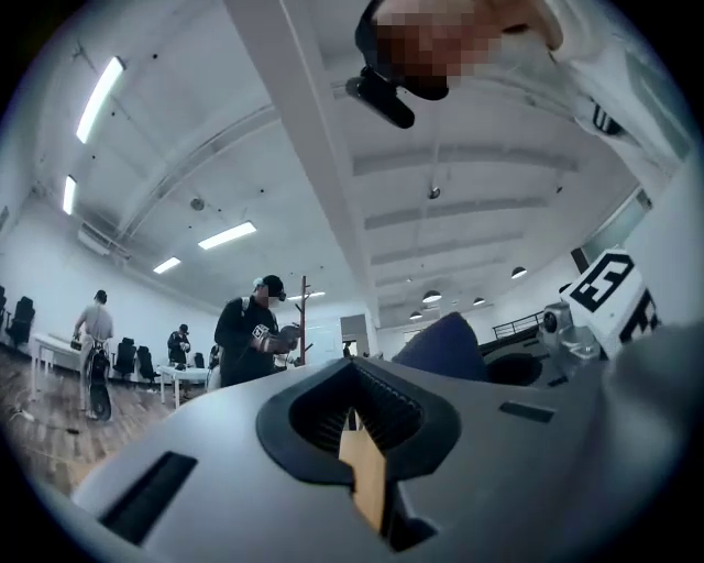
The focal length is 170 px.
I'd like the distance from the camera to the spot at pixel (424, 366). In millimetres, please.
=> 107 millimetres
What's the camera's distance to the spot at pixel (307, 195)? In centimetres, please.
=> 276.9 centimetres
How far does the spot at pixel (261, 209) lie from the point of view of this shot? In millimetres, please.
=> 2836 millimetres
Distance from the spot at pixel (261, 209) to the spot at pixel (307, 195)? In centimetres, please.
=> 95.5 centimetres
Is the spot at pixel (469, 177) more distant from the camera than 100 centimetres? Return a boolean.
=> True
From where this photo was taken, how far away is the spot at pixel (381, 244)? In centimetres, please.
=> 415.8 centimetres
